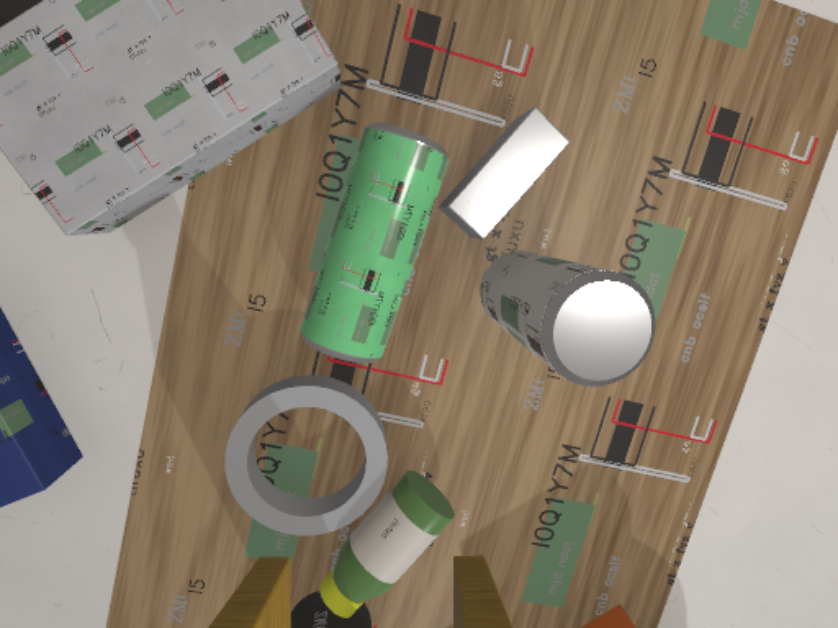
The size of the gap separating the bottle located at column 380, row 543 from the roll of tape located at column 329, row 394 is 5 mm.
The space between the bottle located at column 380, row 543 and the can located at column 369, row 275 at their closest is 84 mm.
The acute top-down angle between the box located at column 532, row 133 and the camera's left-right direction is 48°.
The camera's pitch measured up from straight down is 12°.
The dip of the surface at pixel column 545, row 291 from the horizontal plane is 89°.
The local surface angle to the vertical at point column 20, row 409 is 0°.
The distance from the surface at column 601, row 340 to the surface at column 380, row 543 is 204 mm.
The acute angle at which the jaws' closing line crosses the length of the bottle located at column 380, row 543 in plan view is 49°.
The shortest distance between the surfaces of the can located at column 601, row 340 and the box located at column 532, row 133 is 22 mm.
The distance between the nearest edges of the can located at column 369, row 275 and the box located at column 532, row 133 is 6 mm.
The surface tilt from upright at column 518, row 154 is 90°.
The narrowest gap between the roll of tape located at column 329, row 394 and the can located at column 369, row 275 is 27 mm.
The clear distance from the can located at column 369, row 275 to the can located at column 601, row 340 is 49 mm.
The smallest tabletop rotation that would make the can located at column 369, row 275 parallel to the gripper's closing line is 71°.
